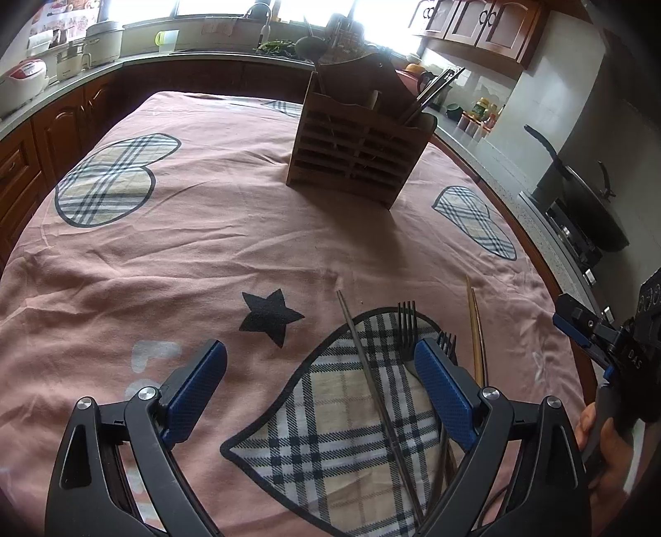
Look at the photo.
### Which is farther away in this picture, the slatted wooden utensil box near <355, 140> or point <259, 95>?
point <259, 95>

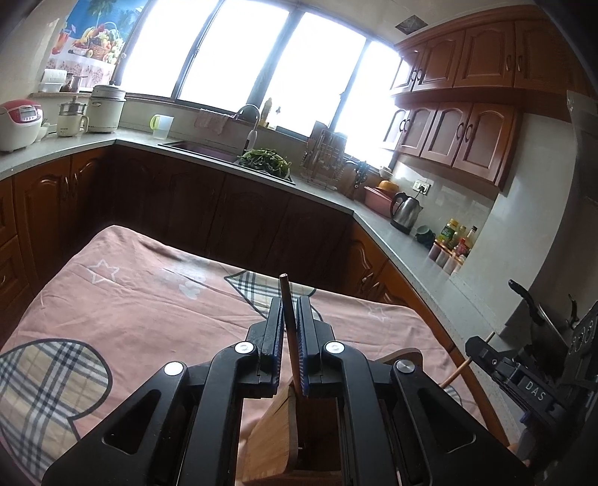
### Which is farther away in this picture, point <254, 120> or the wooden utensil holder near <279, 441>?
point <254, 120>

